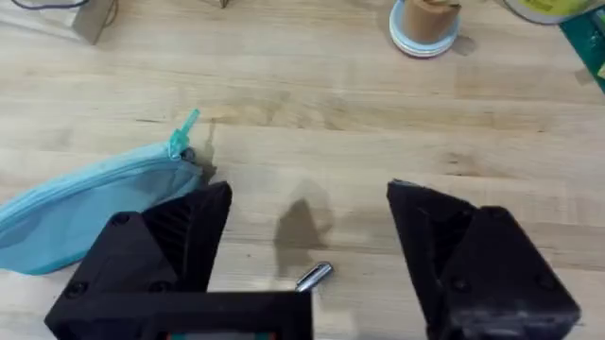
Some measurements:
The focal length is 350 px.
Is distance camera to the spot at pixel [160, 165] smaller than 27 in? yes
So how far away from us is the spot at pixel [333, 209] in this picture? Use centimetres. 38.5
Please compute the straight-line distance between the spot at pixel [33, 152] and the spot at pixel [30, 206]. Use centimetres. 15.1
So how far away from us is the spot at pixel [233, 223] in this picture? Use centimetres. 38.9
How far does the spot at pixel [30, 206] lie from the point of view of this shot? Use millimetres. 308
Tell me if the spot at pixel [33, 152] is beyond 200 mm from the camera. yes
